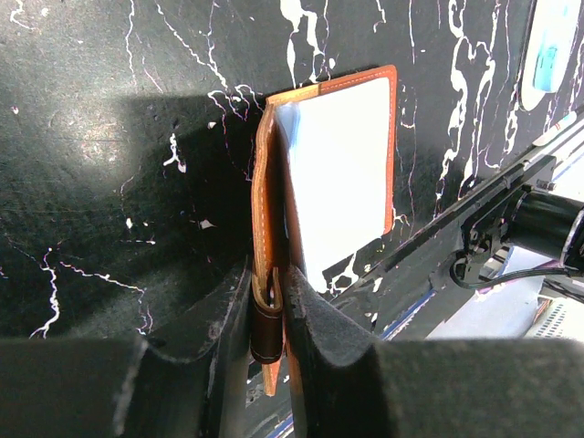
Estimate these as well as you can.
Going straight from point [66, 251] to the sleeve seen at [391, 146] covers 18.8 centimetres.
Going straight from point [395, 313] to point [89, 91] covers 28.9 centimetres.
Going straight from point [304, 323] to point [87, 234] covers 9.3 centimetres.
Going straight from point [202, 142] to point [223, 41] covers 3.9 centimetres.
Point [304, 323] lies at roughly 8.8 centimetres from the camera.
Point [202, 142] is more remote from the camera than point [66, 251] by 2.3 centimetres.
Of point [395, 313] and the sleeve seen at [391, 146], the one in front from the camera's view is the sleeve seen at [391, 146].
The range from the camera to point [223, 41] is 15.0 centimetres.
